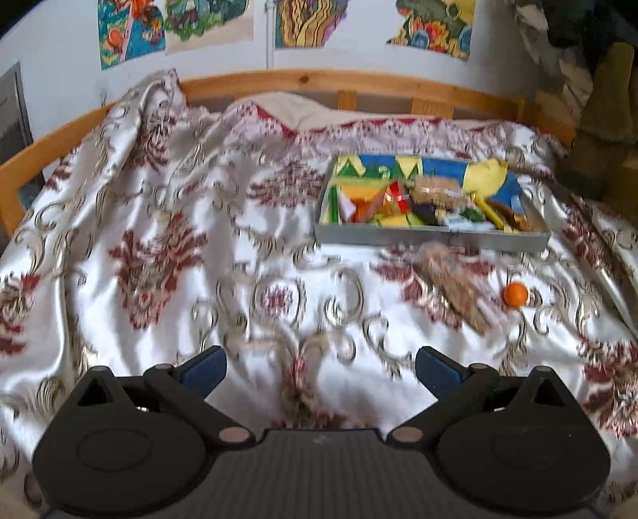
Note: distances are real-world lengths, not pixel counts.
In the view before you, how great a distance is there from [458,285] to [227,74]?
713 millimetres

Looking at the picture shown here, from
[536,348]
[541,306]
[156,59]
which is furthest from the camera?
[156,59]

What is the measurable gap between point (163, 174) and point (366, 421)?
52.3cm

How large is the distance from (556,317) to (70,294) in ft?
1.824

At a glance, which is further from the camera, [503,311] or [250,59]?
[250,59]

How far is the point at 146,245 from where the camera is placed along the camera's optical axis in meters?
0.358

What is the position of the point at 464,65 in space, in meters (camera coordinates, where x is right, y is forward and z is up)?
(0.399, 0.594, 0.588)

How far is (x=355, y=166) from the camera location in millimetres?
561

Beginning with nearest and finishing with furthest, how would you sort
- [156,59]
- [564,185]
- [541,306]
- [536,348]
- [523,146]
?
[536,348], [541,306], [564,185], [523,146], [156,59]

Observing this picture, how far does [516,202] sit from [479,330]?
29.3 cm

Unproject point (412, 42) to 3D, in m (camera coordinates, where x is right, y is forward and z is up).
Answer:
(0.242, 0.571, 0.618)

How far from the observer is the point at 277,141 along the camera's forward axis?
57.1 centimetres

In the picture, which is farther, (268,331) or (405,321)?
(405,321)

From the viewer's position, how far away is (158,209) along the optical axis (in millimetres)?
431

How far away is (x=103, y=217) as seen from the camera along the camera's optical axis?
0.312 metres

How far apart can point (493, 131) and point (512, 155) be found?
145 millimetres

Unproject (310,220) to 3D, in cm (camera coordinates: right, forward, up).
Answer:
(-1.7, 43.9, 8.5)

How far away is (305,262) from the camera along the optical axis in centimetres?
37.5

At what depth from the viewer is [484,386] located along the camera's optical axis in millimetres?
78

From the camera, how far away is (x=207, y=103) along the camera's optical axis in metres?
0.630

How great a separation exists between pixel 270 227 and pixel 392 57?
0.599 metres

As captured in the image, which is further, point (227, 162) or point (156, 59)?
point (156, 59)

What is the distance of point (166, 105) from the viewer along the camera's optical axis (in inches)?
19.88
